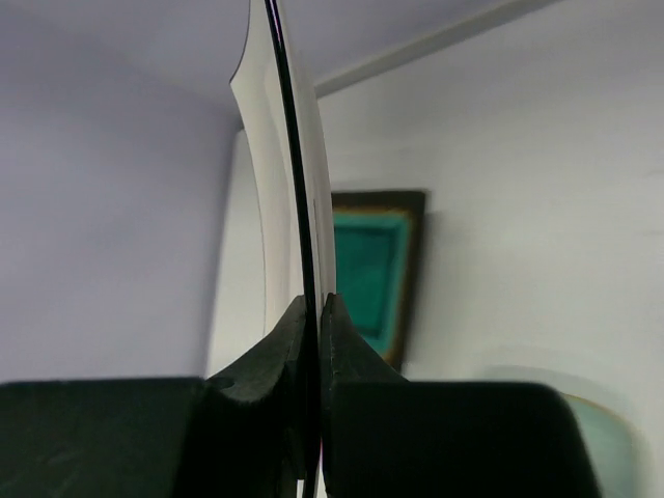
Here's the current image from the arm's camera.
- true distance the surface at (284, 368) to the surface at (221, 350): 67.3 cm.
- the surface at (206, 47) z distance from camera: 57.5 cm.
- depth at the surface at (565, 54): 39.6 cm.
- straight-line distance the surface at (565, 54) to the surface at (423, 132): 16.4 cm.
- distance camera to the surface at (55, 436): 3.1 cm.
